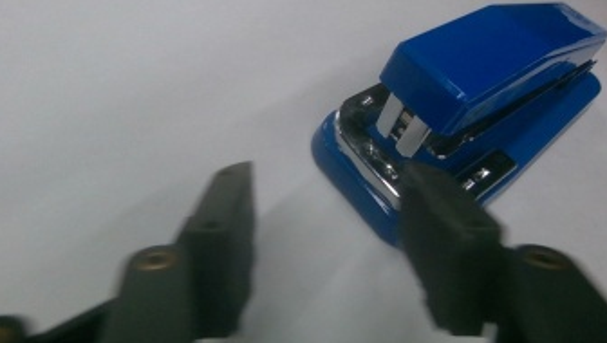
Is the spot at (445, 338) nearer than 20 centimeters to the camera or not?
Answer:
yes
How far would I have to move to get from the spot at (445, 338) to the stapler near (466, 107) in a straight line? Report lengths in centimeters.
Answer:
roughly 6.7 centimeters
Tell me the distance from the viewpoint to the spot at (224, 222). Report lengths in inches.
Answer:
roughly 2.8 inches
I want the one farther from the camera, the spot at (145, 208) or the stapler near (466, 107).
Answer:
the spot at (145, 208)
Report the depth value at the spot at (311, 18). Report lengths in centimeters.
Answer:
roughly 18.4 centimeters
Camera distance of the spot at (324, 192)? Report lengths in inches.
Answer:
roughly 5.3 inches
